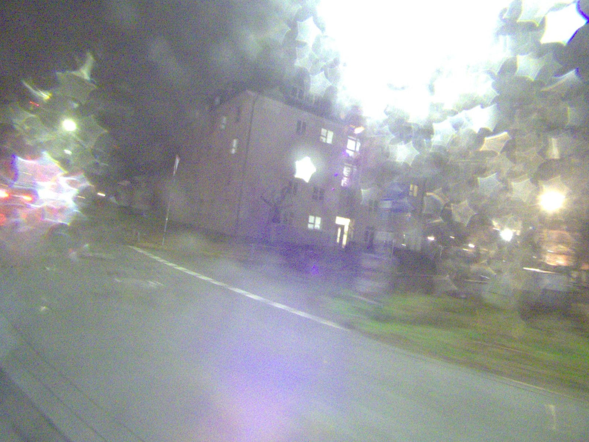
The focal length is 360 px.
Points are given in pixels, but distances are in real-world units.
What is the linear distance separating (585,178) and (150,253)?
12.4m

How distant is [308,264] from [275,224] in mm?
12260

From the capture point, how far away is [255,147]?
31.2 metres

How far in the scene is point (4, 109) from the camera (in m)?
52.0

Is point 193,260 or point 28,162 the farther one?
point 28,162

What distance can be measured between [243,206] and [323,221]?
838cm

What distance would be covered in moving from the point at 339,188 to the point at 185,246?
2208 centimetres

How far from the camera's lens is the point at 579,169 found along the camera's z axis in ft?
25.1

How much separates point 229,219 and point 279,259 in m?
15.0

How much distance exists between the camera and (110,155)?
125 feet

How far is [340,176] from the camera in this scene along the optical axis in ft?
118

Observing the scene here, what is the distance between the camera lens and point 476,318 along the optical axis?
804 centimetres

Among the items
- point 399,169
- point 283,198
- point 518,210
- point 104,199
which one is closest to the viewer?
point 399,169

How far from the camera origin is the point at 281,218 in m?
32.7

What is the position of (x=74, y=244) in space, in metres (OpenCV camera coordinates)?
(-7.30, 0.76, 12.57)

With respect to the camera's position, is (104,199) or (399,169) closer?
(399,169)

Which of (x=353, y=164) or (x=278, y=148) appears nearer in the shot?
(x=278, y=148)

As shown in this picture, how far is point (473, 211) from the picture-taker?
72141 mm

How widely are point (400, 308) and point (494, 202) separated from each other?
67808 mm

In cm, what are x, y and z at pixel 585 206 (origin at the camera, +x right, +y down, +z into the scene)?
(4679, -220, 5558)

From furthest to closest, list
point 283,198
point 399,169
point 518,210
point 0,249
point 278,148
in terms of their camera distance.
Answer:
1. point 278,148
2. point 283,198
3. point 0,249
4. point 518,210
5. point 399,169

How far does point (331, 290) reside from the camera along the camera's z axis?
34.9 feet

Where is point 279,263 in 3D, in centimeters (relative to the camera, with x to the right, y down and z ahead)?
(-66, 178, 1586)
